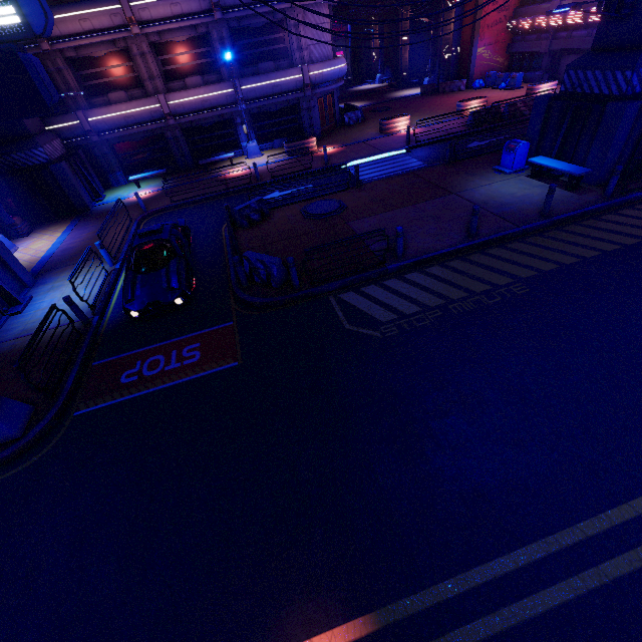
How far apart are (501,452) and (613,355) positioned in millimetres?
3675

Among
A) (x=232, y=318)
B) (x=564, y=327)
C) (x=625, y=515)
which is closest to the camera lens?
(x=625, y=515)

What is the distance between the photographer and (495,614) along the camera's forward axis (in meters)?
4.25

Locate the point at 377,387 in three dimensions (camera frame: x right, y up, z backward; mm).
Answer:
(1273, -1499, -7211)

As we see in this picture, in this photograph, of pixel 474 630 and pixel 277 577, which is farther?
pixel 277 577

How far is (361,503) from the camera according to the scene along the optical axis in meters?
5.49

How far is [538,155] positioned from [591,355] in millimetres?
11962

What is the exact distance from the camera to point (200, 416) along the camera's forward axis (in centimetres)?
733

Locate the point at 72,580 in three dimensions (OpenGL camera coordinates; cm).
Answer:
(-407, -425, -526)

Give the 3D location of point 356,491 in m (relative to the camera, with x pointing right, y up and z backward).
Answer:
(0.63, -2.99, -5.64)

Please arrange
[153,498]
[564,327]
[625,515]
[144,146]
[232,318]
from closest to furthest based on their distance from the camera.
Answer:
[625,515] < [153,498] < [564,327] < [232,318] < [144,146]

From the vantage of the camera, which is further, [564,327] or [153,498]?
[564,327]

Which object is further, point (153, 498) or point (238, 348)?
point (238, 348)

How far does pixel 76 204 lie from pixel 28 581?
69.1 ft

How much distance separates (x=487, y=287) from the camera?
9.25m

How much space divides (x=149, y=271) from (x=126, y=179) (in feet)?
60.9

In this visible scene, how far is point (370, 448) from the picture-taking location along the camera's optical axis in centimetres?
618

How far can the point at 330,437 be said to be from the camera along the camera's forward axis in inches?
255

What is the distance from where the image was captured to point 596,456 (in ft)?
18.0

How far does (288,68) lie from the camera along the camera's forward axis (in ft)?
73.0

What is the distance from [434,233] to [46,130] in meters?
23.9

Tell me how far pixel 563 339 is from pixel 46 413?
491 inches

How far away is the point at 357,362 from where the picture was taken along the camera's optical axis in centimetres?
785
